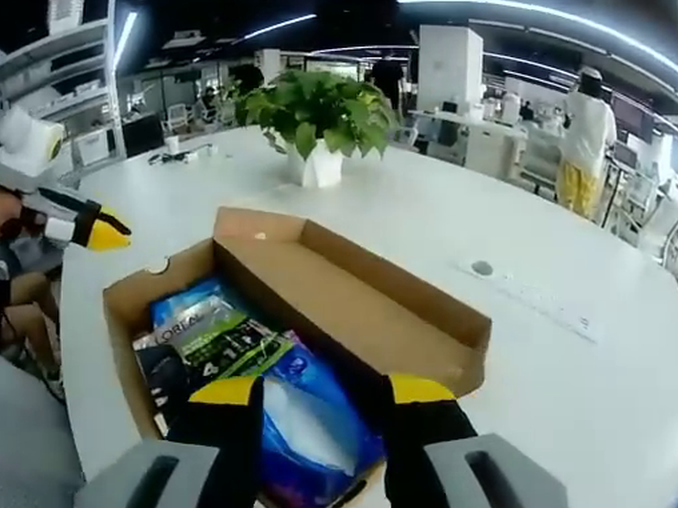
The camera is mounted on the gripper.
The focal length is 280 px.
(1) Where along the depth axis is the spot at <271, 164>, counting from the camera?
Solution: 86.7cm.
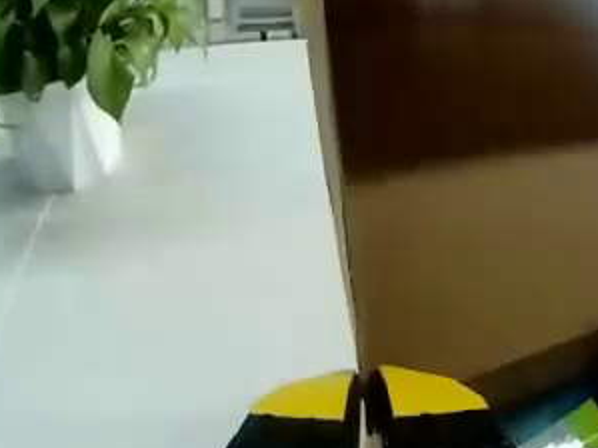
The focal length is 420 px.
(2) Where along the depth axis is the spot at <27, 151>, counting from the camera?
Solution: 39.2cm.
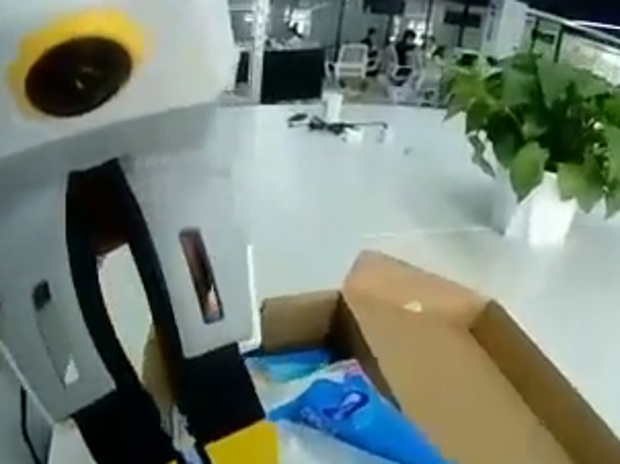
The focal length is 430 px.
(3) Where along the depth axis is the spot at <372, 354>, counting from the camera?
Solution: 27.4cm.
